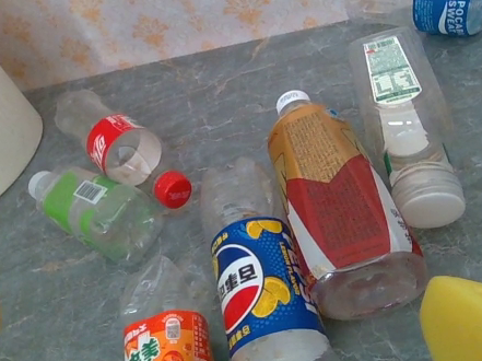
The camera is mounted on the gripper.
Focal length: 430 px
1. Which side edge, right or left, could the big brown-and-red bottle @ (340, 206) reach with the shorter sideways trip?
Right
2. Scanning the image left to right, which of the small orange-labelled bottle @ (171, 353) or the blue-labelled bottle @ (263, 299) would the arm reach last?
The blue-labelled bottle
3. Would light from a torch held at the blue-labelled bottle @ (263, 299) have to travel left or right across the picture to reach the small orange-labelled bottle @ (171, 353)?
Left
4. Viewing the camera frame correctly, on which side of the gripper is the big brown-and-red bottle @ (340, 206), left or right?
Right
